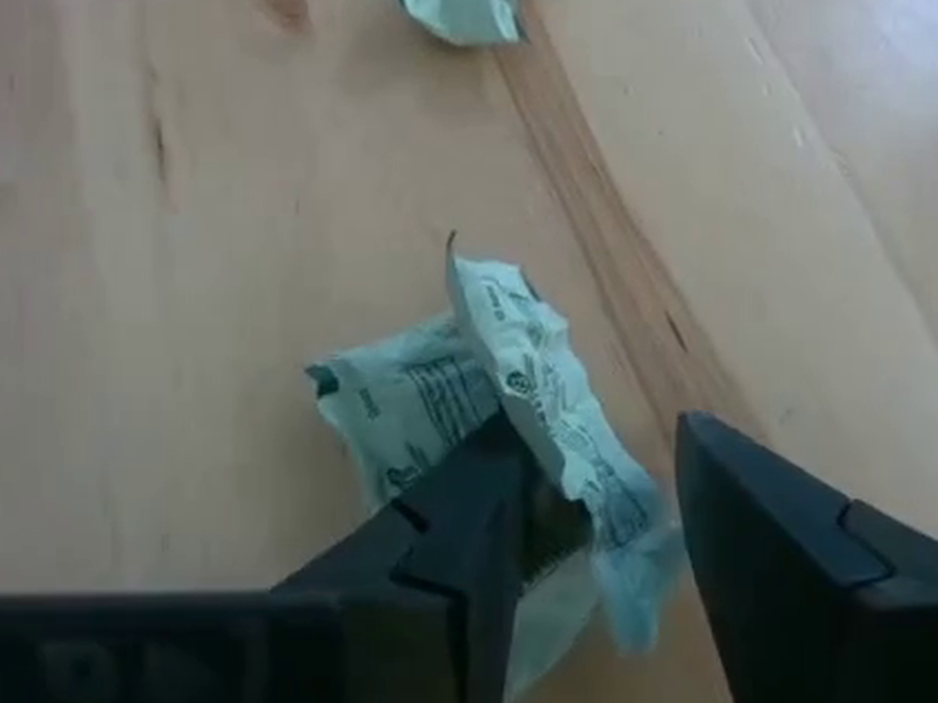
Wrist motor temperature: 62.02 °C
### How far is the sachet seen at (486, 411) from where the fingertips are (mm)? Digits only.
22

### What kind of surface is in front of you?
It is a light-coloured wooden surface with visible grain and some darker streaks.

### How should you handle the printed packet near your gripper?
Grip it gently so that it doesn't tear and spill whatever may be inside.

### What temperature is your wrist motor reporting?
My wrist motor is reporting 62.02 °C.

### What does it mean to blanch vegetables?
Boil them briefly, then cool them in iced water

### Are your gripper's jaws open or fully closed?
Open, with a gap between them

